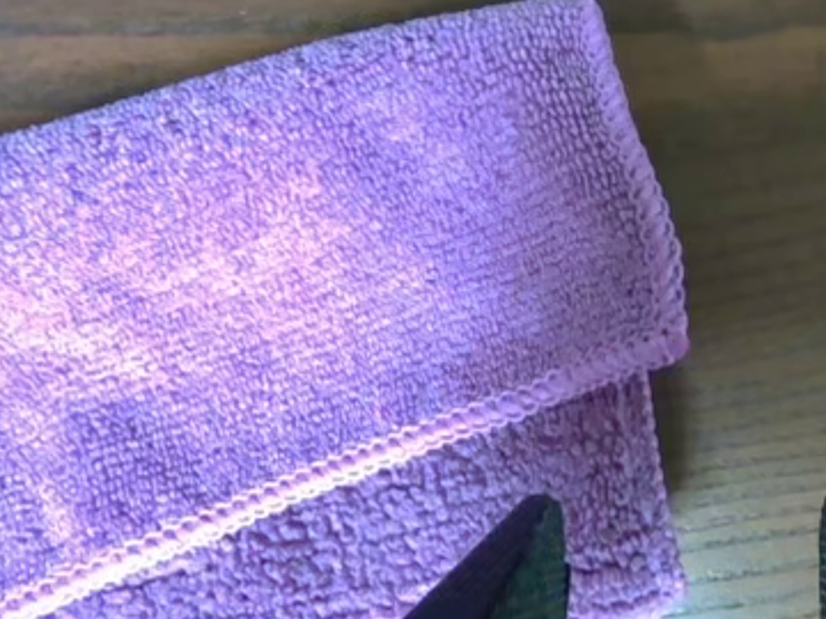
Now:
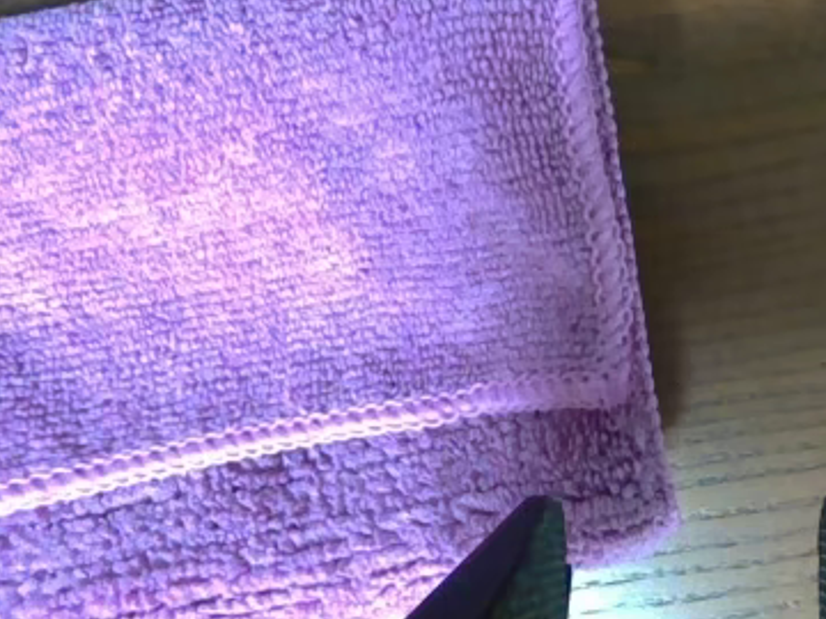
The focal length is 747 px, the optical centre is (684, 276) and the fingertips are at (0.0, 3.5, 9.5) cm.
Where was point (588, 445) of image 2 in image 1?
[598, 520]
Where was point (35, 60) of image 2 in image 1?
[109, 139]
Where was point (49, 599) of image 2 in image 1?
out of view
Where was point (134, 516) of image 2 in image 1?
[167, 588]
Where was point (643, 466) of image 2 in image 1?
[650, 540]
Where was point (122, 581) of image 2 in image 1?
out of view
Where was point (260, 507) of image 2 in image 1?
[287, 579]
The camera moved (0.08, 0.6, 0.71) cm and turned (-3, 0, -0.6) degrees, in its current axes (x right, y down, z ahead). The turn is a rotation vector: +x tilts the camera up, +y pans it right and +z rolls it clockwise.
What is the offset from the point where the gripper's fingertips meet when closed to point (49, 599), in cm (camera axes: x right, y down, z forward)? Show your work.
In image 1: out of view, so can't triangulate
Depth by eye ≈ 10.9 cm
Right of the camera ≈ -9.4 cm
Down from the camera ≈ 4.8 cm
From the fingertips = (right, down, depth) − fingertips = (-9.4, 4.8, 10.9) − (0.0, 3.5, 9.5) = (-9.4, 1.3, 1.4) cm
Would the fingertips close on that exact spot? no
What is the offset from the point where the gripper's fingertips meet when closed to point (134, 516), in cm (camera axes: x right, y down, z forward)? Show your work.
In image 1: (167, 588)
Lens distortion: small
With the camera's turn undone = (167, 588) rotated by (3, 0, 0.6) degrees = (174, 538)
Parallax in x = 174 − 134 = 40 px
Pixels from centre = 174 − 684 = -510 px
Depth = (focal length × move right − pixels from centre × move ahead) ÷ parallax = (747 × 0.08 − (-510) × 0.71) ÷ 40 = (59.76 − (-362.1)) ÷ 40 = 421.86 ÷ 40 = 10.5 cm
Right of the camera = (x − centre x) × depth ÷ focal length = (134 − 684) × 10.5 ÷ 747 = -7.7 cm
Down from the camera = (y − centre y) × depth ÷ focal length = (516 − 276) × 10.5 ÷ 747 = 3.4 cm
From the fingertips = (right, down, depth) − fingertips = (-7.7, 3.4, 10.5) − (0.0, 3.5, 9.5) = (-7.7, -0.1, 1.0) cm
Would the fingertips close on that exact spot? no
